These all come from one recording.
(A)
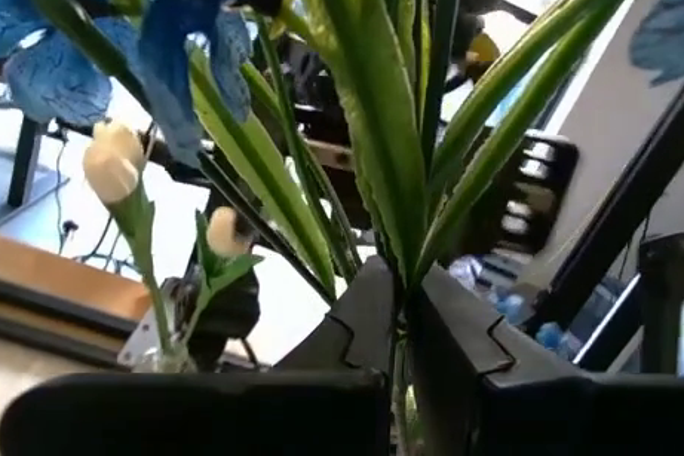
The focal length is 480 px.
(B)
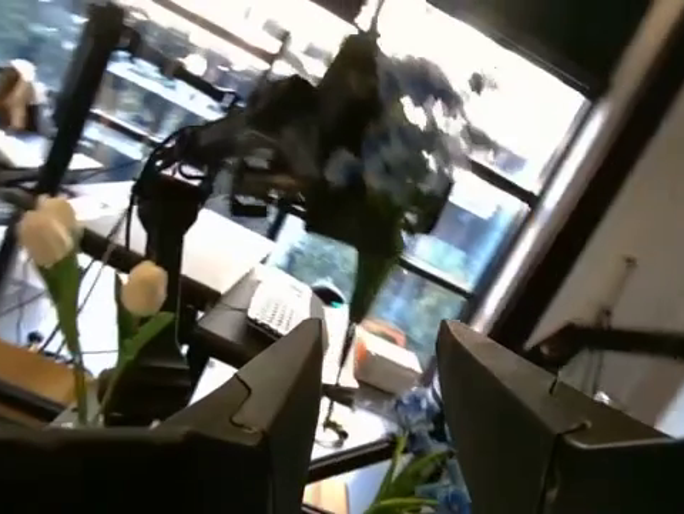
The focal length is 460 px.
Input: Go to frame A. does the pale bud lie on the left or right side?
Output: Left
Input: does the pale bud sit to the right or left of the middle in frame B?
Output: Left
